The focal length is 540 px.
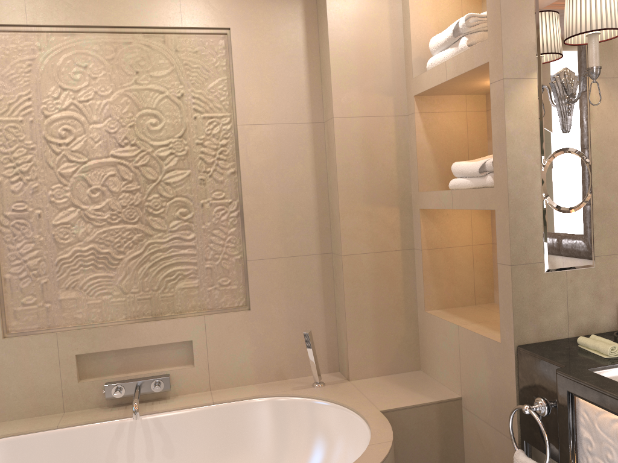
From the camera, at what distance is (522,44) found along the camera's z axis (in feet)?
5.99

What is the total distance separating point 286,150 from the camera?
2564mm

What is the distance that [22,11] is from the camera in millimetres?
2256

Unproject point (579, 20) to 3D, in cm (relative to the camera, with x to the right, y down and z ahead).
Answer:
(85, -66, 168)

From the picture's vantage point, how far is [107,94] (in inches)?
93.6

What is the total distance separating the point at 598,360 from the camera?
1658mm

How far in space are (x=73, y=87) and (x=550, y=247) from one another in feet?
6.74

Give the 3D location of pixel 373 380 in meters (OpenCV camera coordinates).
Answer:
(0.30, 0.70, 2.52)

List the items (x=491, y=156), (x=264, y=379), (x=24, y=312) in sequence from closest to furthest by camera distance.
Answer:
1. (x=491, y=156)
2. (x=24, y=312)
3. (x=264, y=379)

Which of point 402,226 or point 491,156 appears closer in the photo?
point 491,156

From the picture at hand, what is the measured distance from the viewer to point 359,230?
2516 millimetres

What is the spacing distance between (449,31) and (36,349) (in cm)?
219

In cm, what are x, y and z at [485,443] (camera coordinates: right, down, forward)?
(69, 83, 211)

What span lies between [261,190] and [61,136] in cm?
91

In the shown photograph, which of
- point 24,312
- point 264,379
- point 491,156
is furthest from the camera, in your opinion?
point 264,379

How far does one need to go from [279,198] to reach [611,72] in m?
1.45

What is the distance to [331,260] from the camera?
2.65 m

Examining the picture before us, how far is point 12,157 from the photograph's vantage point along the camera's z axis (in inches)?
90.4

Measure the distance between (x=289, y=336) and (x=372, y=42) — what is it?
57.1 inches

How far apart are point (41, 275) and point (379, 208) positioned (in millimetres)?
1544

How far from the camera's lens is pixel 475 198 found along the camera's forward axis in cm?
204

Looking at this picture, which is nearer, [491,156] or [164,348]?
[491,156]

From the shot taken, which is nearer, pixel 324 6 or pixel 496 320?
pixel 496 320
